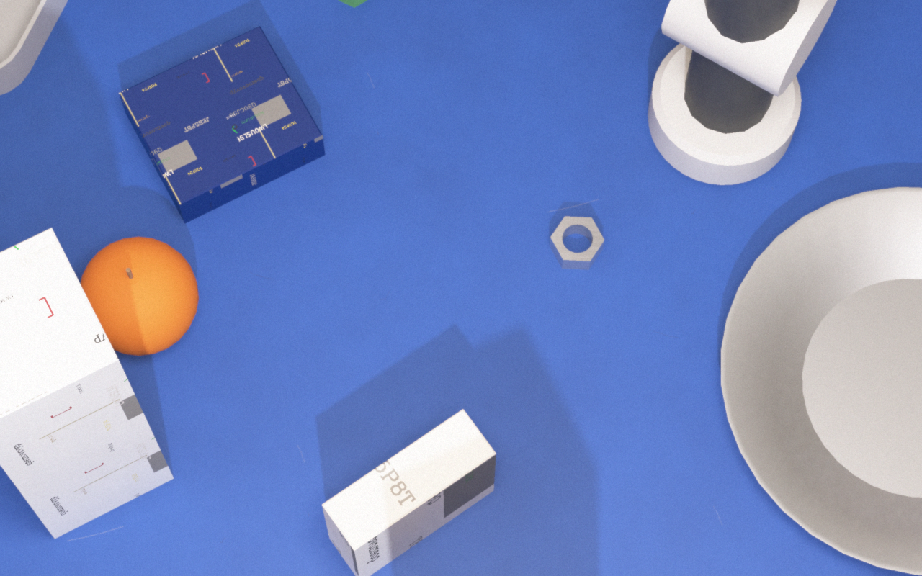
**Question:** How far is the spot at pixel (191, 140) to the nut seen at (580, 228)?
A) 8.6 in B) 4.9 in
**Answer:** A

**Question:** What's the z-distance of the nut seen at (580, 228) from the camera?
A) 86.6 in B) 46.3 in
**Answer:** B

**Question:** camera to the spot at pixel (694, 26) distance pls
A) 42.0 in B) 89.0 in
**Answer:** A

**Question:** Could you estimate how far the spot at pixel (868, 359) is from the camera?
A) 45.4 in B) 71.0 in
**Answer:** A

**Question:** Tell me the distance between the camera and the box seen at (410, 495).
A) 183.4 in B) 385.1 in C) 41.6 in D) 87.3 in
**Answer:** C

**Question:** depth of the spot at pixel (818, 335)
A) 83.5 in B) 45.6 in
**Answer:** B

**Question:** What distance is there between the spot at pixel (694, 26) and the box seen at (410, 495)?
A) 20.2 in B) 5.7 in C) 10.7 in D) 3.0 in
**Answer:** C

